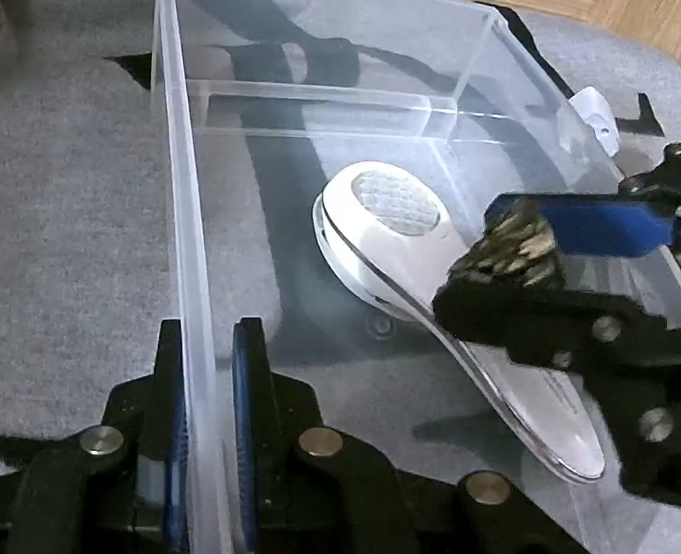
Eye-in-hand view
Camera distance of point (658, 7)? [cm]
It's about 43.6 cm away.

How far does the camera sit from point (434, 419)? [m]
It's about 0.190 m away.

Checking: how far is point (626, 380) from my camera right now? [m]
Depth: 0.101 m.

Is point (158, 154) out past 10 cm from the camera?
Yep

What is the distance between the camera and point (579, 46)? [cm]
The depth is 41.3 cm.

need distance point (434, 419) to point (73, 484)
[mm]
I'd say 144 mm.

